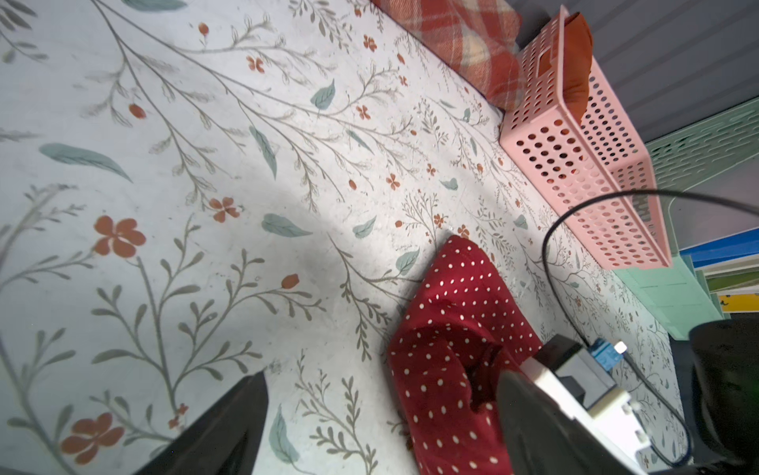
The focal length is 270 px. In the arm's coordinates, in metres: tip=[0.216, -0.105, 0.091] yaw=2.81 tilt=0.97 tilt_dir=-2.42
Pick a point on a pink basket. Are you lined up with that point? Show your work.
Pink basket: pixel (578, 162)
Going straight down, the gripper lands at: (301, 367)
Offset right in the image: about 0.304 m
Offset up in the image: about 0.203 m
Image right, in the arm's axes = (cos(yaw), sin(yaw)) = (cos(2.81), sin(2.81)) = (-0.946, 0.326)
Image up, in the arm's axes = (-sin(yaw), cos(yaw)) = (-0.326, -0.946)
Move = offset right * image right + offset up * image up = 0.304 * (-0.946, 0.326) + 0.203 * (-0.326, -0.946) = (-0.354, -0.093) m
Target = tip + move = (0.216, -0.105) + (-0.354, -0.093) = (-0.138, -0.198) m
Length of the move = sqrt((-0.354)^2 + (-0.093)^2) = 0.366 m
Lined up (within 0.02 m)? 0.366 >= 0.02, so no
